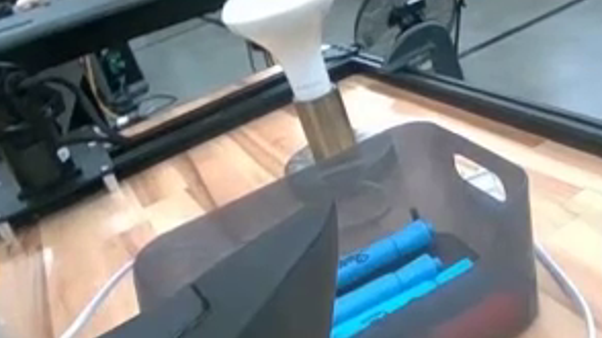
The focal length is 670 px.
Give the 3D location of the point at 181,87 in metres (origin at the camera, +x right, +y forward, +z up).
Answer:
(-0.524, 3.093, 0.374)

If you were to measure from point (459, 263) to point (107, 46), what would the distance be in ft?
2.542

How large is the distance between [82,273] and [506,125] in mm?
382

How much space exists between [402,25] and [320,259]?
3.050 meters

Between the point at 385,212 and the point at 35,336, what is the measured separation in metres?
0.277

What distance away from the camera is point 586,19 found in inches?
119.81

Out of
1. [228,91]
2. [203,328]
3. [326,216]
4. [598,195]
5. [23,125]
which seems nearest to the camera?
[203,328]

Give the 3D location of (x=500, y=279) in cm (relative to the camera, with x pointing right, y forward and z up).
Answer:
(10.1, 32.7, -5.6)

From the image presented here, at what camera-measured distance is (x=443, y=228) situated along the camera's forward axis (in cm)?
44.0

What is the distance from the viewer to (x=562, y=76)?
2590mm

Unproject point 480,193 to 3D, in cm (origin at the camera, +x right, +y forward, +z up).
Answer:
(11.0, 39.8, -1.5)

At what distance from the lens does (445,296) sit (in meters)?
0.320

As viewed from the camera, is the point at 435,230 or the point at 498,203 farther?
the point at 435,230

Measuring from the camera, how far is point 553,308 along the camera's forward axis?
0.354m

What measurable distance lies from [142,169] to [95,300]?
0.273 m

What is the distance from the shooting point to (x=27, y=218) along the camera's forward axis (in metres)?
0.736

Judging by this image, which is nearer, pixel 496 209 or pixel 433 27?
pixel 496 209

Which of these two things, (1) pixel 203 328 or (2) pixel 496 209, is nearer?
(1) pixel 203 328

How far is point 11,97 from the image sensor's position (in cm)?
70.0

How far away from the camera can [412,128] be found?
1.401 feet

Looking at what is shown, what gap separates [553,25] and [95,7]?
2675 mm

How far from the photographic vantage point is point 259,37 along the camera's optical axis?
1.693ft

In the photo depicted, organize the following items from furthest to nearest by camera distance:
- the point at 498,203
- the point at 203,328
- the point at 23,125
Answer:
the point at 23,125 > the point at 498,203 > the point at 203,328
